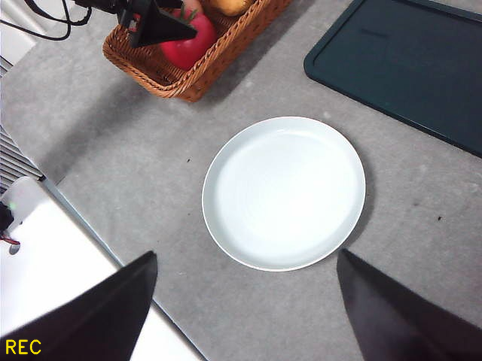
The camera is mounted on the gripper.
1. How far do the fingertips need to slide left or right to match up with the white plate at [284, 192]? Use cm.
Right 4.3 cm
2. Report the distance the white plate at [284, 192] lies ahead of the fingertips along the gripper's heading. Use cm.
25.4 cm
